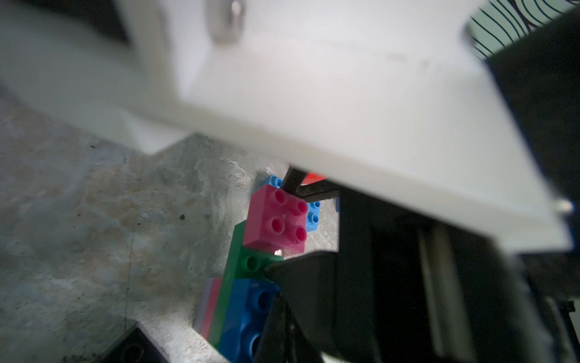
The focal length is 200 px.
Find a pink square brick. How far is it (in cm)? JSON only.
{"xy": [276, 213], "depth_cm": 11.0}
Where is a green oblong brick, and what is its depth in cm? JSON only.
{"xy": [246, 262], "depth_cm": 10.9}
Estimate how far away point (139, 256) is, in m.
0.138
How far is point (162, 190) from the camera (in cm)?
15.7
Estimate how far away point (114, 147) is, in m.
0.149
